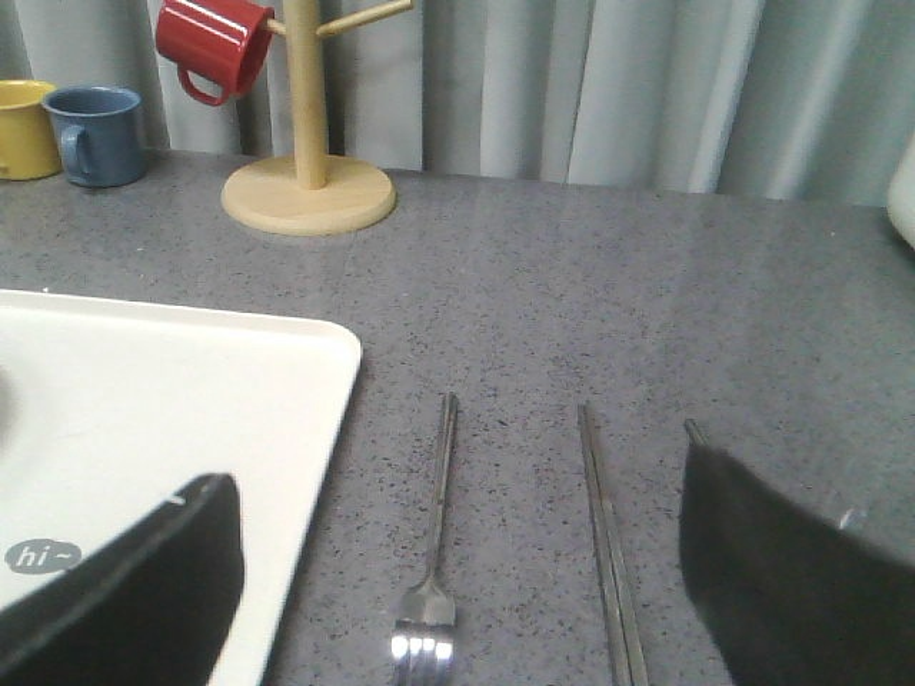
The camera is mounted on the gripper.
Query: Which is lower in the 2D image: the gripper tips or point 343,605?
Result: Point 343,605.
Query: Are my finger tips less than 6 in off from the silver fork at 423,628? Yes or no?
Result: No.
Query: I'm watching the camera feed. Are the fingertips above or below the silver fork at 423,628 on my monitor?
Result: Above.
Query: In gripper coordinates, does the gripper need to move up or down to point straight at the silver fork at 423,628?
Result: Down.
